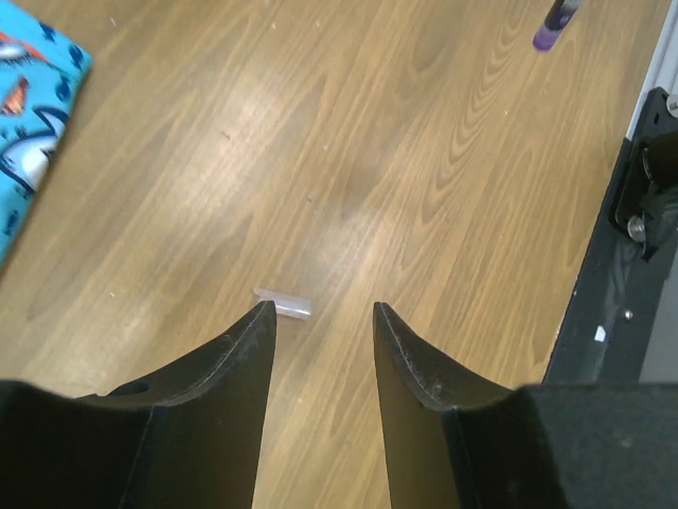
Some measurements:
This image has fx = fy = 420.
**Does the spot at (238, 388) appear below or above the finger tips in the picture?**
below

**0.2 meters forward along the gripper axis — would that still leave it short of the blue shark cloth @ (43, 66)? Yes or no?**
no

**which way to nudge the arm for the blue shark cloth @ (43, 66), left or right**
left

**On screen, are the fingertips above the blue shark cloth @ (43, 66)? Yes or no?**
no

